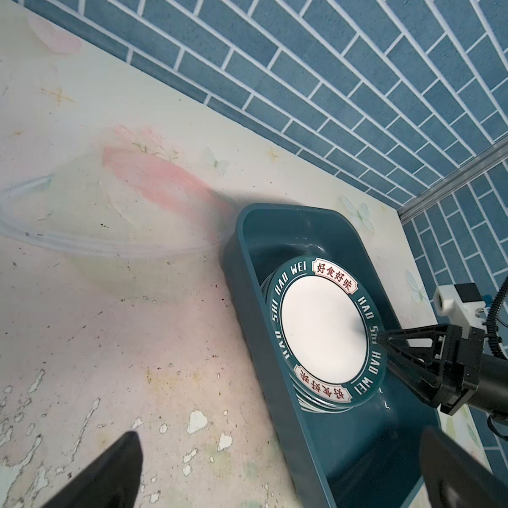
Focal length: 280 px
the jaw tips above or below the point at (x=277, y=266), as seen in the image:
Below.
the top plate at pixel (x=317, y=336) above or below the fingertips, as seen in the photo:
Above.
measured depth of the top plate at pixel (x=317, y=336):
350 millimeters.
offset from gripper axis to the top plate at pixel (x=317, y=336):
Right by 49 millimeters / down by 129 millimeters.
